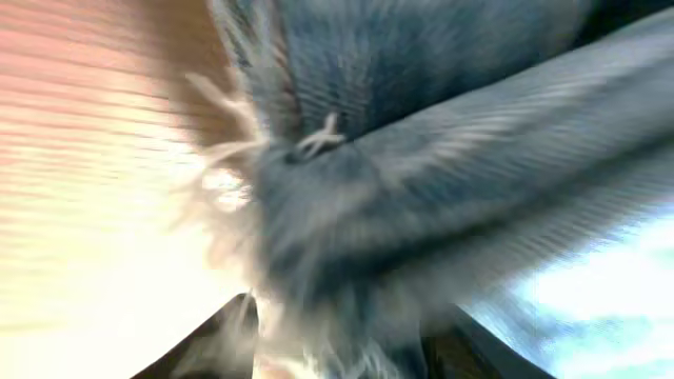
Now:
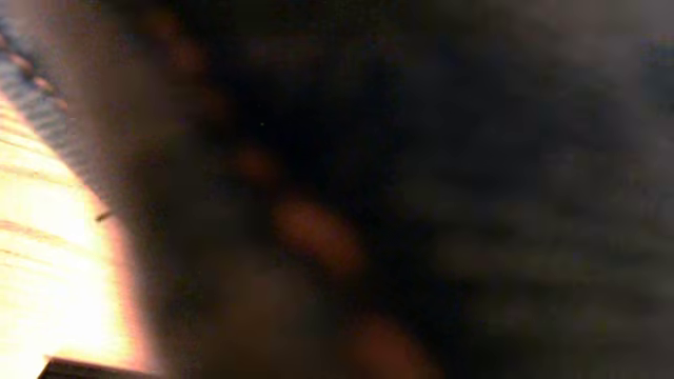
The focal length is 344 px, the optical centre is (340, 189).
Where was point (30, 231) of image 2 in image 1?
out of view
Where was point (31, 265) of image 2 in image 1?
out of view
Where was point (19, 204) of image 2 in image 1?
out of view
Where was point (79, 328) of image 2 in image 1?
out of view
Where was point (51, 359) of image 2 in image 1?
out of view
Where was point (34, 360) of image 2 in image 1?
out of view
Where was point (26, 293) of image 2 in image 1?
out of view
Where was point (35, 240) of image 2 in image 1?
out of view
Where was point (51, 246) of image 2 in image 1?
out of view
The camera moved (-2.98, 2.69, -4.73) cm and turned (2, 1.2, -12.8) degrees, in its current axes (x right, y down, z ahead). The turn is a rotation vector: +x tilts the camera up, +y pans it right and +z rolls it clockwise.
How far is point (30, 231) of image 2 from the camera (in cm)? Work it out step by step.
Same point in image 1: out of view, so can't triangulate
Depth by eye: about 19.8 cm
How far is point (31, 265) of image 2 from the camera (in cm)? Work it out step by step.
Same point in image 1: out of view, so can't triangulate
Depth by eye: about 21.5 cm
